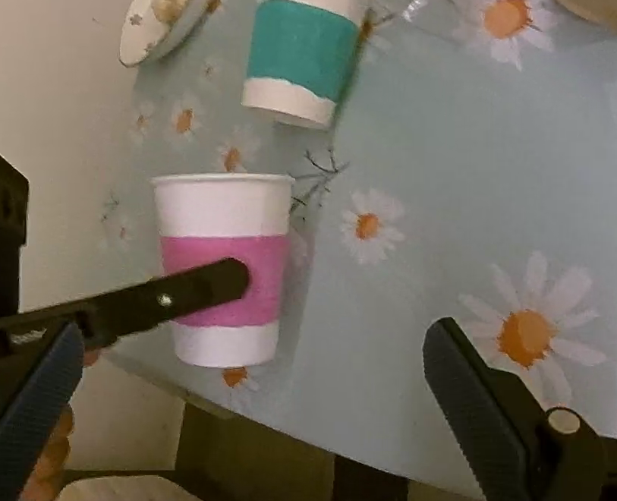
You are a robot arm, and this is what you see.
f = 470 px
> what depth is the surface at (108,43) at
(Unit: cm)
Looks like 75.7 centimeters.
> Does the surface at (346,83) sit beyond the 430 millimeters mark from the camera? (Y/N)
N
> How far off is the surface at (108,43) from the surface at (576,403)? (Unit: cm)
Estimated: 89.1 centimeters.
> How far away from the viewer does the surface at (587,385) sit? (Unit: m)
Roughly 0.154 meters from the viewpoint.
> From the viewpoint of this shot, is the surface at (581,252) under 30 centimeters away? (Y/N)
Y
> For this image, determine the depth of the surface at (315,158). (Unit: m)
Depth: 0.284 meters.
